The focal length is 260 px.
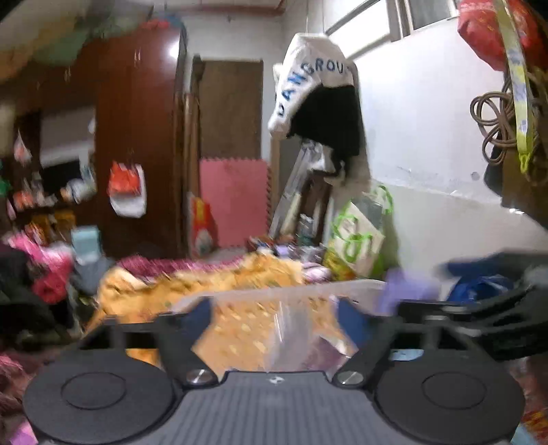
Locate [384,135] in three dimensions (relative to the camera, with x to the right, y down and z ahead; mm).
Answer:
(496, -485, 1004)

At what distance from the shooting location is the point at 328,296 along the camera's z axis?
31.4 cm

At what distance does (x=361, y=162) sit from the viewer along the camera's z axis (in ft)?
3.975

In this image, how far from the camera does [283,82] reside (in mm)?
992

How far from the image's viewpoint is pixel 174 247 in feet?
7.308

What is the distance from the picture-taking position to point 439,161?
0.723m

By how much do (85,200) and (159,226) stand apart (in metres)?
0.806

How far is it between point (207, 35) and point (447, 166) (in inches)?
111.94

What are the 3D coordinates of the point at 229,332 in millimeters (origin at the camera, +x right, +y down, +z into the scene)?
(-52, 104, 284)

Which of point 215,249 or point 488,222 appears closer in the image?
point 488,222

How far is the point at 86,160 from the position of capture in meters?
2.100

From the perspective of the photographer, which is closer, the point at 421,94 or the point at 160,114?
the point at 421,94

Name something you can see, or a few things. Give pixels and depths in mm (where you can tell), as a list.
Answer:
- clear plastic packet (298,329)
- dark wardrobe (137,137): 1852 mm
- hanging white bag (312,86): 965 mm
- purple box (408,291)
- orange blanket (212,281): 1058 mm
- pink foam mat (233,199): 2643 mm

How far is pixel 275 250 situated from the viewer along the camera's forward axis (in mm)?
1590

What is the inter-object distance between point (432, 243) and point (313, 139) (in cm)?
69.9

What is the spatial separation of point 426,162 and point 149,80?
2199 millimetres

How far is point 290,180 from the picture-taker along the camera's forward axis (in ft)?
6.210

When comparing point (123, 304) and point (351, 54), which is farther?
point (351, 54)
